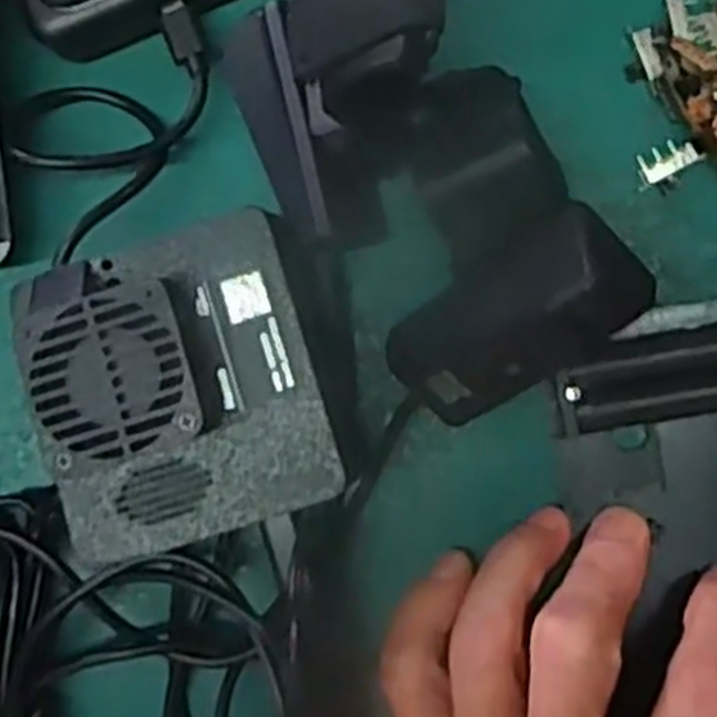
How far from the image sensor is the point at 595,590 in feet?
0.86

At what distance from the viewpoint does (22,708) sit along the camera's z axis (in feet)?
0.97

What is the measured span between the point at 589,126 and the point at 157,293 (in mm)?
139

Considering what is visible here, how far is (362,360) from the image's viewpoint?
304 millimetres

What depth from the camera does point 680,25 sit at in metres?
0.29

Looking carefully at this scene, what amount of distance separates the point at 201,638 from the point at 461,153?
15.0 centimetres

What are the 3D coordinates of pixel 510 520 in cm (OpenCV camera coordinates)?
(4.3, 4.4, 29.8)

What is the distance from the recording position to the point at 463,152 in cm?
27.2

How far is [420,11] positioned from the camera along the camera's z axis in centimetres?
22.2

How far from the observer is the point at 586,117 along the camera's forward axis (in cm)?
30.1

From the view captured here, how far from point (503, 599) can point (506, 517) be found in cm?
3.3

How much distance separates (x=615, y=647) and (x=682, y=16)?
17.4cm

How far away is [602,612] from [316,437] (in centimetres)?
8.1

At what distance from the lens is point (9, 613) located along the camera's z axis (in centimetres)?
29.4

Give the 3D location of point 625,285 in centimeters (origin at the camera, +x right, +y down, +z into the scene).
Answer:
(6.5, -1.8, 25.0)

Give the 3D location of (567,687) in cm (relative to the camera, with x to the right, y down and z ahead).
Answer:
(5.0, 7.7, 25.6)

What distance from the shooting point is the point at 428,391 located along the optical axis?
0.28 m
